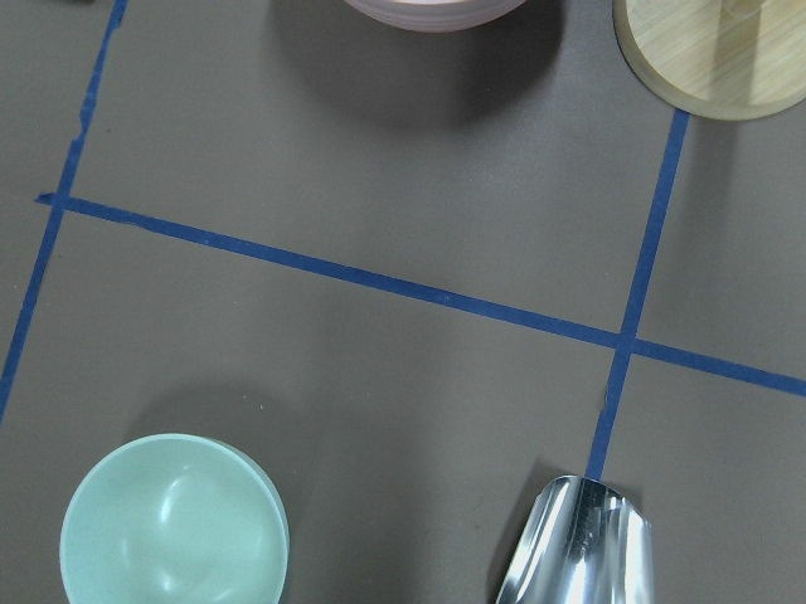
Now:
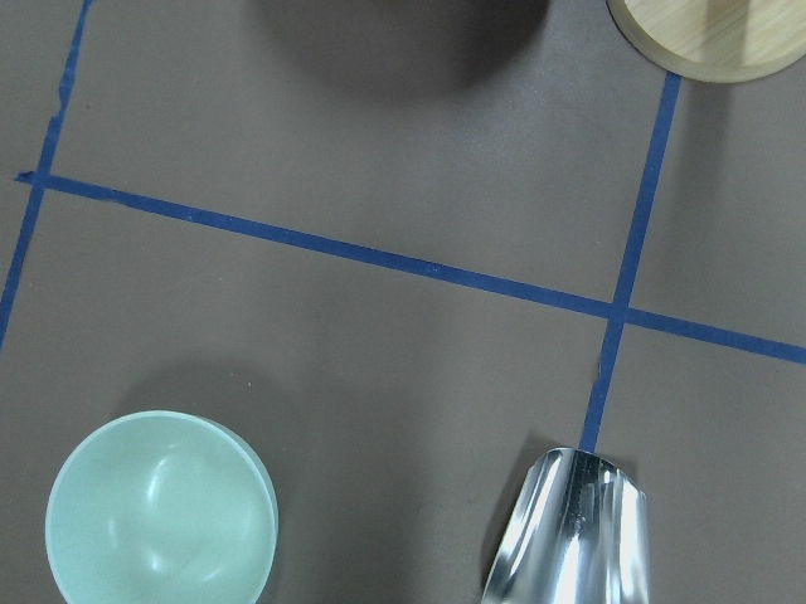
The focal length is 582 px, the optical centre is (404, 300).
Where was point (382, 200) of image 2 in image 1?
[395, 228]
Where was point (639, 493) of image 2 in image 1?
[644, 522]
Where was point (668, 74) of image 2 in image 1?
[676, 111]
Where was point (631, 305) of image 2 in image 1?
[638, 336]
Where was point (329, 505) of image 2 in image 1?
[338, 527]
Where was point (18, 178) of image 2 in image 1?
[38, 199]
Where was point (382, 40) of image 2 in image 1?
[397, 72]
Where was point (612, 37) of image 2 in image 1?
[622, 73]
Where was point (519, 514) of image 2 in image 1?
[526, 539]
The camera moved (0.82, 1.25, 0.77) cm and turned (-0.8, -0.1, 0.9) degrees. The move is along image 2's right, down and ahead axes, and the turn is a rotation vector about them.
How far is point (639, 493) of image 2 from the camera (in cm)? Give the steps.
In image 1: (644, 522)
Lens distortion: small
Corrected for the turn = (644, 522) rotated by (0.8, 0.1, -0.9) degrees = (647, 509)
Parallax in y = 509 - 493 = 16 px
Pixels from centre = 509 - 300 = 209 px
Depth = (focal length * move down - pixels from centre * move ahead) / parallax = (582 * 1.25 - 209 * 0.77) / 16 = (727.5 - 160.93) / 16 = 566.57 / 16 = 35.4 cm
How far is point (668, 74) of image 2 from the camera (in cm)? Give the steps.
In image 1: (676, 111)
Lens distortion: small
Corrected for the turn = (676, 111) rotated by (0.8, 0.1, -0.9) degrees = (675, 98)
Parallax in y = 98 - 74 = 24 px
Pixels from centre = 98 - 300 = -202 px
Depth = (focal length * move down - pixels from centre * move ahead) / parallax = (582 * 1.25 - (-202) * 0.77) / 24 = (727.5 - (-155.54)) / 24 = 883.04 / 24 = 36.8 cm
